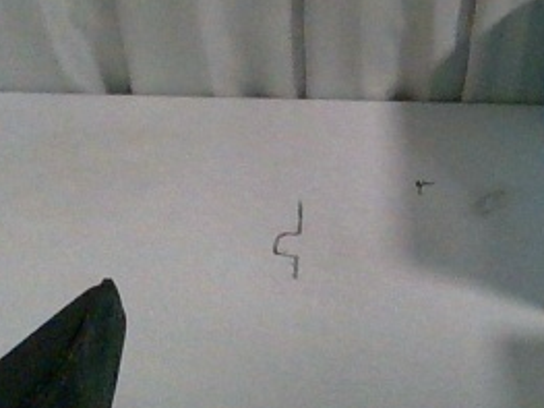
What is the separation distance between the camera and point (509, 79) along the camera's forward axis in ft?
1.959

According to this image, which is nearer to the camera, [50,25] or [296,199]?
[296,199]

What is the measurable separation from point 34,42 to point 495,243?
1.191ft

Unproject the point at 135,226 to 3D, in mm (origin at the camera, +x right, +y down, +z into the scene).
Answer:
(-83, 13, 530)

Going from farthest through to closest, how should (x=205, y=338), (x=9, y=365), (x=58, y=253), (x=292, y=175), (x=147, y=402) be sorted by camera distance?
(x=292, y=175) > (x=58, y=253) > (x=205, y=338) > (x=147, y=402) > (x=9, y=365)

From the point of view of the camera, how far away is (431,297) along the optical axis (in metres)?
0.462

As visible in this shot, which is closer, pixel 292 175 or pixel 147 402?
pixel 147 402

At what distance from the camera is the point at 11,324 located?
47.1cm

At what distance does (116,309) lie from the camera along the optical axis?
0.342ft

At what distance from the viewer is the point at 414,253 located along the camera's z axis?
1.617 ft

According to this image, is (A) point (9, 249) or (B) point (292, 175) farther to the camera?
(B) point (292, 175)

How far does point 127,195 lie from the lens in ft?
1.825

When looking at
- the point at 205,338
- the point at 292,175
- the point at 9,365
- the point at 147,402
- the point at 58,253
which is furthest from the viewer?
the point at 292,175

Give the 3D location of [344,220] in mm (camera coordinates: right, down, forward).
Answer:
(46, 10, 522)

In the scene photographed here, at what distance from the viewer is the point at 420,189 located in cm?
54.1

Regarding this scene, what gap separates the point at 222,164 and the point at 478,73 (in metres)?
0.200

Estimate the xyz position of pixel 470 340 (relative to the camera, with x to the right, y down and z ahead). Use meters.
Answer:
(0.105, 0.072, 0.435)

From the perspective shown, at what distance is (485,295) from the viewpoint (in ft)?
1.510

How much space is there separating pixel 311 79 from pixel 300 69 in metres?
0.011

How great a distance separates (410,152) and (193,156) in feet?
0.499

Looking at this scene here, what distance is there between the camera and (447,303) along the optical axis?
45.8 cm

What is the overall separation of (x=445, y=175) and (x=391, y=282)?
0.369 ft

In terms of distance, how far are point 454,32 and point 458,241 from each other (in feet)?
0.551
